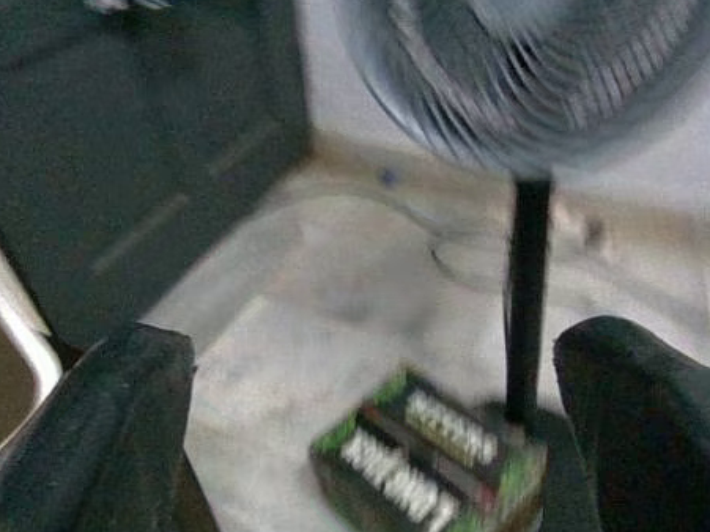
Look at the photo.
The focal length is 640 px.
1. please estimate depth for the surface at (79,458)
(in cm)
6.1 cm
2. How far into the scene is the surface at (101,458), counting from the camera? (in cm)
6.3 cm
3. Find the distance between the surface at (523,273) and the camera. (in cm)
66.3 cm
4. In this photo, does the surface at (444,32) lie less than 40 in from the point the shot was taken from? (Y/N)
Y
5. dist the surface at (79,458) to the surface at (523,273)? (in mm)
635 mm
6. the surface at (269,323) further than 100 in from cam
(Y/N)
N
